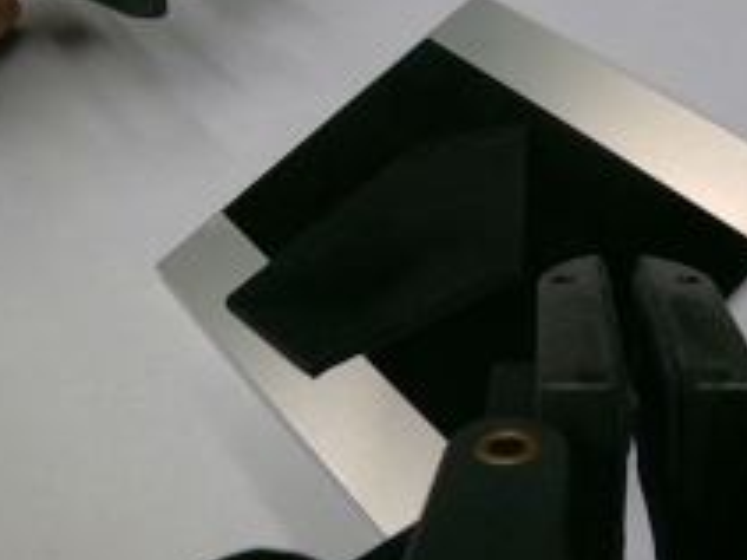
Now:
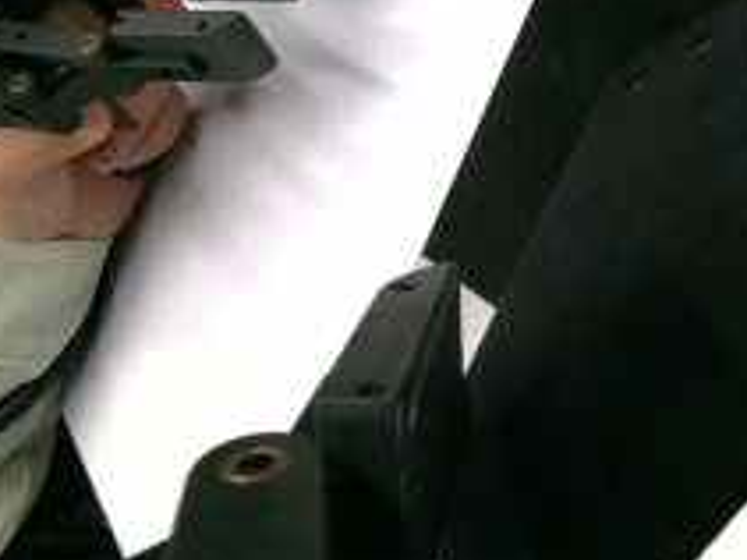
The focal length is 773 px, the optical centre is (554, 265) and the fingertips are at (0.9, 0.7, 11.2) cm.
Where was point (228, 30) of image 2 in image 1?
out of view
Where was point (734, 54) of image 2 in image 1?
[507, 149]
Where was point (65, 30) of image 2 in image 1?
out of view
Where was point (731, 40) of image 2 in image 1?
[507, 145]
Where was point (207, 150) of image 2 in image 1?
[19, 65]
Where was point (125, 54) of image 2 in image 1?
out of view
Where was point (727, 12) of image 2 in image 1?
[510, 129]
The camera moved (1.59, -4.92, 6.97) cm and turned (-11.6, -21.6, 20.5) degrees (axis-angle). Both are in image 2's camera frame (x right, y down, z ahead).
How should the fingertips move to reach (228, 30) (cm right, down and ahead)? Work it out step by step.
In image 1: out of view, so can't triangulate
Depth by eye ≈ 21.3 cm
Right of the camera = (x - centre x) * depth / focal length = (228 - 554) * 21.3 / 773 = -9.0 cm
Down from the camera = (y - centre y) * depth / focal length = (30 - 265) * 21.3 / 773 = -6.5 cm
From the fingertips = (right, down, depth) - fingertips = (-9.0, -6.5, 21.3) - (0.9, 0.7, 11.2) = (-9.9, -7.2, 10.1) cm
Between the fingers? no
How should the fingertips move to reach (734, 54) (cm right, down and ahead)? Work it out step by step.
In image 1: (507, 149)
Lens distortion: small
With the camera's turn undone = (507, 149) rotated by (11.6, 21.6, -20.5) degrees = (734, -53)
Parallax in y = -53 - 54 = -107 px
Pixels from centre = -53 - 265 = -318 px
Depth = (focal length * move down - pixels from centre * move ahead) / parallax = (773 * (-4.92) - (-318) * 6.97) / (-107) = (-3803.16 - (-2216.46)) / (-107) = -1586.7 / (-107) = 14.8 cm
Right of the camera = (x - centre x) * depth / focal length = (734 - 554) * 14.8 / 773 = 3.4 cm
Down from the camera = (y - centre y) * depth / focal length = (54 - 265) * 14.8 / 773 = -4.0 cm
From the fingertips = (right, down, depth) - fingertips = (3.4, -4.0, 14.8) - (0.9, 0.7, 11.2) = (2.5, -4.7, 3.6) cm
Between the fingers? no
